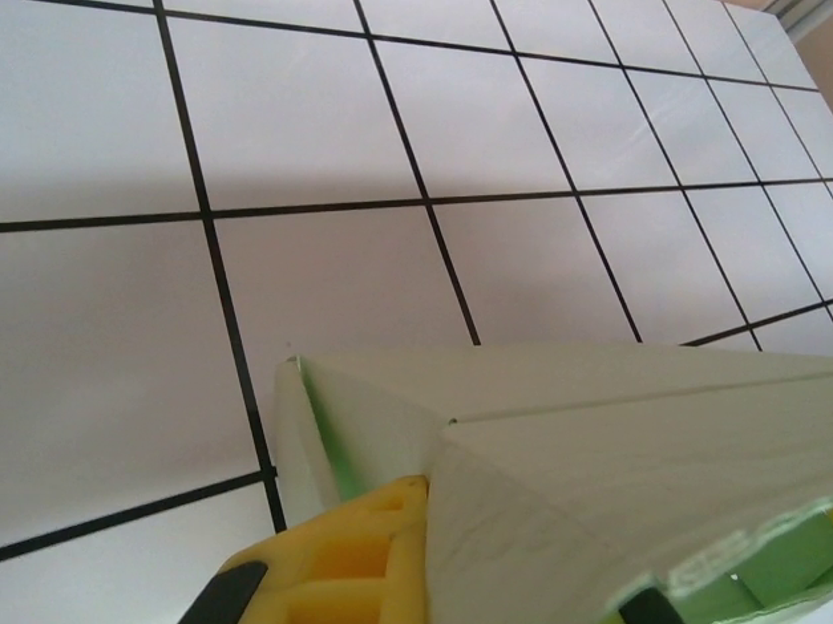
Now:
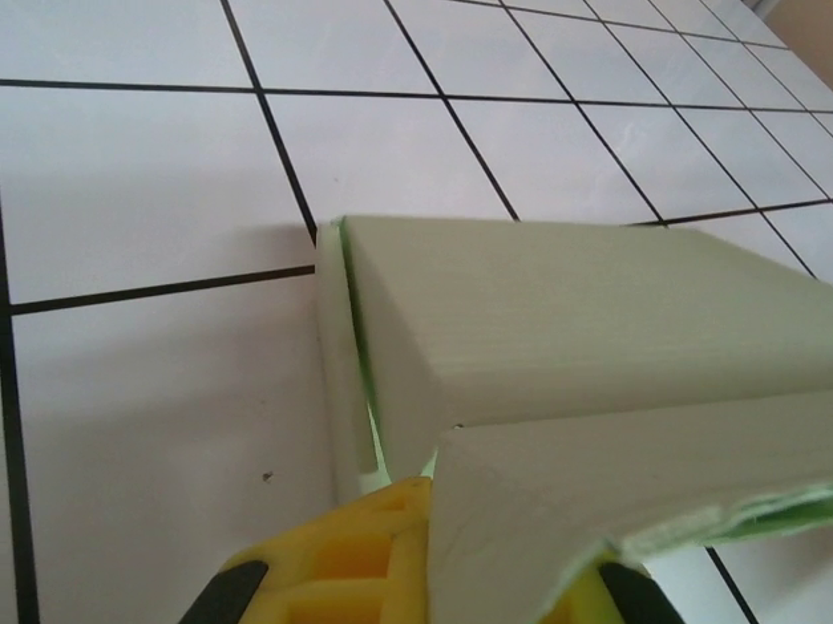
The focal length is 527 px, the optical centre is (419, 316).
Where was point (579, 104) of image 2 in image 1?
[581, 196]
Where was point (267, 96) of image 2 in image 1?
[217, 223]
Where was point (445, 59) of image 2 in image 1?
[436, 143]
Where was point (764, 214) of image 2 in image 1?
[753, 331]
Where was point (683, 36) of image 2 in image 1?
[709, 82]
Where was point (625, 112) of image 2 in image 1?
[629, 203]
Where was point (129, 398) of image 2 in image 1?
out of view
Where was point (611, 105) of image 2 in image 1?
[616, 194]
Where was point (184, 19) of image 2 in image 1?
[121, 107]
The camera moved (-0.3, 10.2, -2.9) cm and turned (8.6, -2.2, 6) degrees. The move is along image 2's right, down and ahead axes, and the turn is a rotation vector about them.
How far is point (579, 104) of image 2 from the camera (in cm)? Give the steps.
Match in image 1: (581, 196)
Lens distortion: small
With the camera's turn undone = (581, 196) rotated by (-8.6, 2.2, -6) degrees = (590, 259)
Disparity in y = 259 - 104 = 155 px
Pixels from centre = 259 - 316 = -57 px
Depth = (focal length · move down - pixels from centre · move ahead) / disparity = (527 · 10.2 - (-57) · (-2.9)) / 155 = (5375.4 - 165.3) / 155 = 5210.1 / 155 = 33.6 cm
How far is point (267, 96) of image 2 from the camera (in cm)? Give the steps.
Match in image 1: (217, 223)
Lens distortion: small
With the camera's turn undone = (217, 223) rotated by (-8.6, 2.2, -6) degrees = (238, 324)
Disparity in y = 324 - 96 = 228 px
Pixels from centre = 324 - 316 = 8 px
Depth = (focal length · move down - pixels from centre · move ahead) / disparity = (527 · 10.2 - 8 · (-2.9)) / 228 = (5375.4 - (-23.2)) / 228 = 5398.6 / 228 = 23.7 cm
